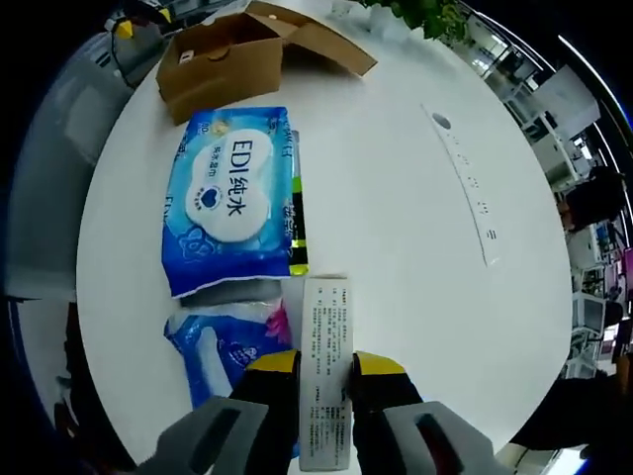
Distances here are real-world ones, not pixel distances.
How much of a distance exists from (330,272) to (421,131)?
257 mm

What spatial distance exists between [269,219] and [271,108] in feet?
0.397

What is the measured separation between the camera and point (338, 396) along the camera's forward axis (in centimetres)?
8.7

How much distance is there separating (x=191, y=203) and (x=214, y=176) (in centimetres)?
2.9

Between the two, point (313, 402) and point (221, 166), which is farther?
point (221, 166)

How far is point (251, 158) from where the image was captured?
6.17 inches

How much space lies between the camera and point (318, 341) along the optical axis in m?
0.095

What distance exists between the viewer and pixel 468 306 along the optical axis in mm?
208

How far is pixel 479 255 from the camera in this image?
0.226 metres

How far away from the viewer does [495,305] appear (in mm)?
218

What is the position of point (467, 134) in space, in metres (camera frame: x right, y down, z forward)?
(0.273, -0.233, 0.288)

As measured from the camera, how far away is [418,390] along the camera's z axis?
0.177 metres

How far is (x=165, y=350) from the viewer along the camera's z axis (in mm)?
141

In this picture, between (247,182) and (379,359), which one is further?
(247,182)

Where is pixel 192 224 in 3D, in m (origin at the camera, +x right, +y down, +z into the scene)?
(-0.104, -0.024, 0.138)

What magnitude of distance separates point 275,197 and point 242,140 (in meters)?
0.071

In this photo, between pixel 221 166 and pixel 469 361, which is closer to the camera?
pixel 221 166
